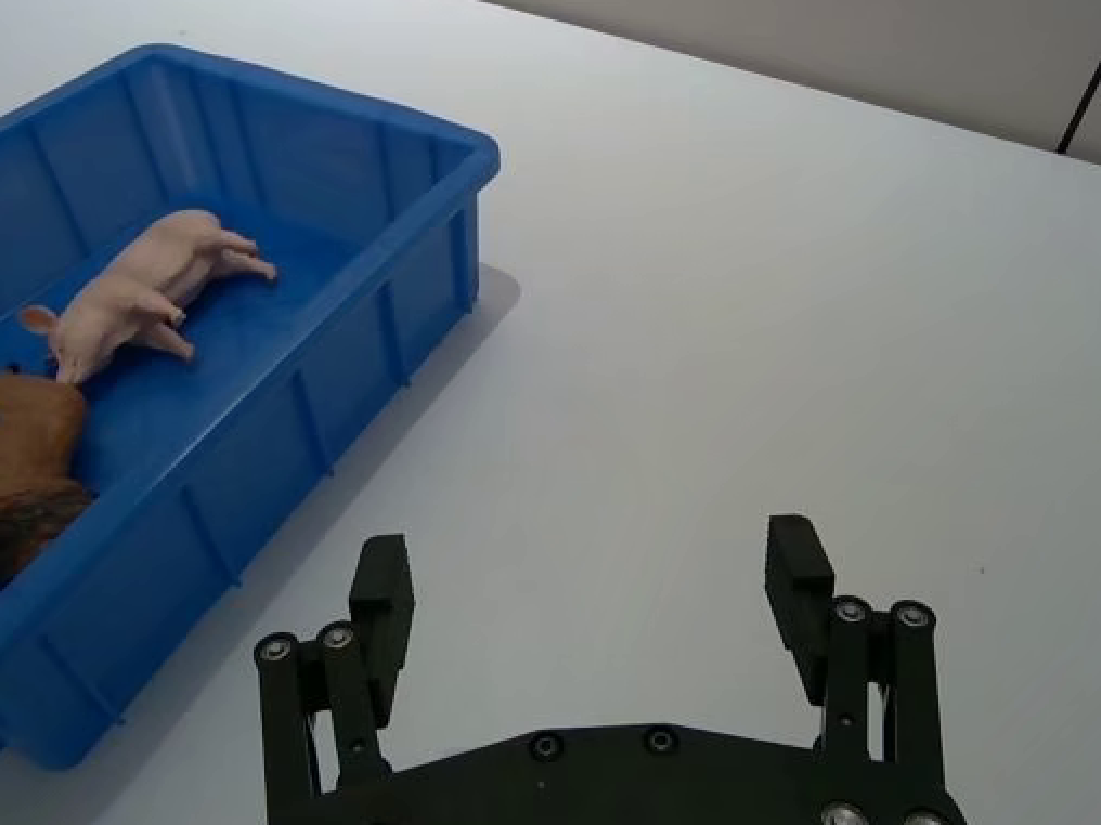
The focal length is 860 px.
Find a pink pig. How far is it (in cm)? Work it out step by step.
Pixel: (137, 297)
Endpoints: (58, 366), (248, 241)
Apparent size = √((248 − 58)² + (366 − 241)²) = 227 px
Actual size ≈ 8.7 cm
Depth = focal length × actual size / apparent size = 860 × 8.7 / 227 = 33.0 cm
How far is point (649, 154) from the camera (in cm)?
44.7
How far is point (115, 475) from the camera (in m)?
0.289
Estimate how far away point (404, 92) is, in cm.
48.5
